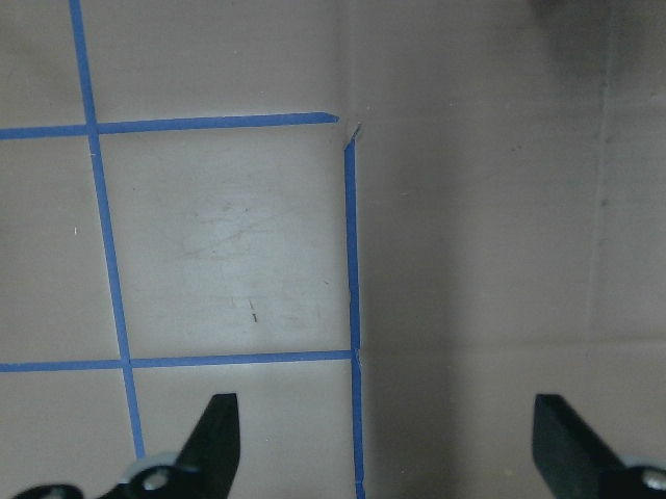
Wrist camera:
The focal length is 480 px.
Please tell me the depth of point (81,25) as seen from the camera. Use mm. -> 426
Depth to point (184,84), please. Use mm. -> 437
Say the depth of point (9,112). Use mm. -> 441
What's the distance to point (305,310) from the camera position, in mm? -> 484
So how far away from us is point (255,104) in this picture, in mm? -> 441
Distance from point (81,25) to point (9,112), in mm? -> 105
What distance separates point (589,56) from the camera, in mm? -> 435
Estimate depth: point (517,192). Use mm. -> 461
